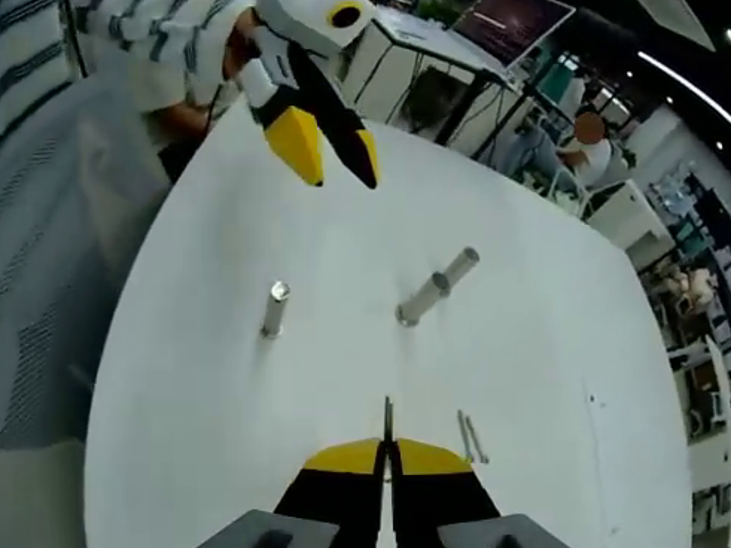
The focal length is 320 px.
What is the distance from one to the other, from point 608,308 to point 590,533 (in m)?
0.455

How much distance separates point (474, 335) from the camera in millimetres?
332

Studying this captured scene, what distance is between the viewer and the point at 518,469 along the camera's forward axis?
253 mm

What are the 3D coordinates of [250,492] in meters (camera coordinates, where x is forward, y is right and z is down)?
(0.174, -0.084, 0.151)

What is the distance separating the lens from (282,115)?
16.1cm

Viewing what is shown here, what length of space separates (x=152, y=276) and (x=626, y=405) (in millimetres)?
702

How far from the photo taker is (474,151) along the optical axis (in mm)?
1941

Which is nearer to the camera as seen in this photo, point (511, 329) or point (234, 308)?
point (234, 308)

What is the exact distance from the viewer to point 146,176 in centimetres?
26.6

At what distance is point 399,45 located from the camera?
0.459 meters

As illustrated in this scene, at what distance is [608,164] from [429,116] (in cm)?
137.9

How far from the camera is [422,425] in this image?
0.251 metres

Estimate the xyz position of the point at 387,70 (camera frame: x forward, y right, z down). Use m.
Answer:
(1.733, 0.126, -1.317)

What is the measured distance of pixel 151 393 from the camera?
18.5 centimetres

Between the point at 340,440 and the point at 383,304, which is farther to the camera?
the point at 383,304

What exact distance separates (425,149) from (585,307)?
414 mm

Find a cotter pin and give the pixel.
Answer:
(387,419)

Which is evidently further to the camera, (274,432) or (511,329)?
(511,329)
